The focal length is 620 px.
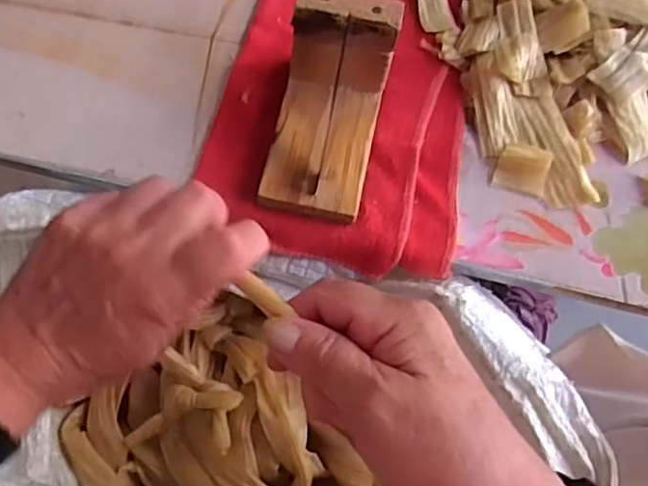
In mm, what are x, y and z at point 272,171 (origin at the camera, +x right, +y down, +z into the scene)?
(-31, -43, 373)

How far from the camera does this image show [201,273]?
26.7cm

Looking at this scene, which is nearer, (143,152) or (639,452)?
(143,152)

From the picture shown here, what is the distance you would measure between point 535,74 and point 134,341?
30.3 centimetres

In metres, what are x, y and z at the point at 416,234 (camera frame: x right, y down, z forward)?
(0.055, -0.005, 0.381)

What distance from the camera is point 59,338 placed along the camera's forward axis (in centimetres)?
27.1

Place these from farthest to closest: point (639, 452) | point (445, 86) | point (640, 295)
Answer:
1. point (639, 452)
2. point (445, 86)
3. point (640, 295)

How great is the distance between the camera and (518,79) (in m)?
0.408

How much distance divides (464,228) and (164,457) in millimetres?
246

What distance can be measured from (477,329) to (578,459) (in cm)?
8.9

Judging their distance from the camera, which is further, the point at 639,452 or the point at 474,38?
the point at 639,452

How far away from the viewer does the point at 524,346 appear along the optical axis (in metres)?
0.366

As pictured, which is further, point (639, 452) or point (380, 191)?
point (639, 452)

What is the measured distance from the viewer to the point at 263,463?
397mm

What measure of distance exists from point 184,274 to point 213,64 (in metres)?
0.205

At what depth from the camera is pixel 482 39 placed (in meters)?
0.417

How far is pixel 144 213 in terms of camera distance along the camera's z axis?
0.285 m

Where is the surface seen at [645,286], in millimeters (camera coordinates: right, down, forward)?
(191, 26, 384)

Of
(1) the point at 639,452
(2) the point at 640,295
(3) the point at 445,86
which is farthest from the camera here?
(1) the point at 639,452

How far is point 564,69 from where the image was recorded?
1.353 feet

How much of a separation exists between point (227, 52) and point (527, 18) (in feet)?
0.658

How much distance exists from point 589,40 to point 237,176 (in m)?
0.246

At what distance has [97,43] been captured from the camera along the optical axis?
0.418 m
